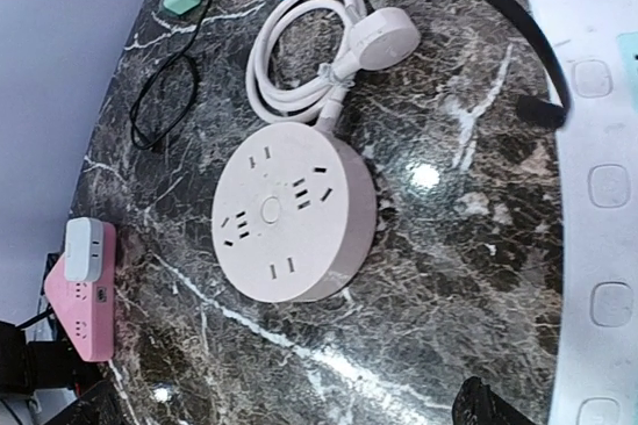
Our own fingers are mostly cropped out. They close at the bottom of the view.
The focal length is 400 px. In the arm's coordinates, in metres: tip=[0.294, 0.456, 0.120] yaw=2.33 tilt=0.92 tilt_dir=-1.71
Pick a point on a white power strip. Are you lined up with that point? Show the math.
White power strip: pixel (600, 7)
Going straight down, the gripper lands at: (430, 352)
Gap right in the image ~ 0.105 m
Gap up in the image ~ 0.132 m
Image right, in the arm's axes = (cos(yaw), sin(yaw)) = (cos(2.33), sin(2.33)) = (-0.688, 0.725)
Image up, in the arm's axes = (-sin(yaw), cos(yaw)) = (-0.725, -0.688)
Move = gap right * image right + gap up * image up = 0.105 * (-0.688, 0.725) + 0.132 * (-0.725, -0.688) = (-0.168, -0.015) m
Target = tip + move = (0.294, 0.456) + (-0.168, -0.015) = (0.126, 0.441) m
Length of the move = sqrt((-0.168)**2 + (-0.015)**2) = 0.169 m
Lined up (within 0.02 m)? 0.169 >= 0.02, so no
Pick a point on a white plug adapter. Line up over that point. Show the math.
White plug adapter: pixel (85, 233)
Going straight down, the gripper lands at: (430, 352)
Gap right in the image ~ -0.315 m
Gap up in the image ~ 0.085 m
Image right, in the arm's axes = (cos(yaw), sin(yaw)) = (cos(2.33), sin(2.33)) = (-0.688, 0.725)
Image up, in the arm's axes = (-sin(yaw), cos(yaw)) = (-0.725, -0.688)
Move = gap right * image right + gap up * image up = -0.315 * (-0.688, 0.725) + 0.085 * (-0.725, -0.688) = (0.155, -0.287) m
Target = tip + move = (0.294, 0.456) + (0.155, -0.287) = (0.449, 0.169) m
Length of the move = sqrt(0.155**2 + (-0.287)**2) = 0.326 m
Lined up before the move (within 0.02 m)? 0.326 >= 0.02, so no
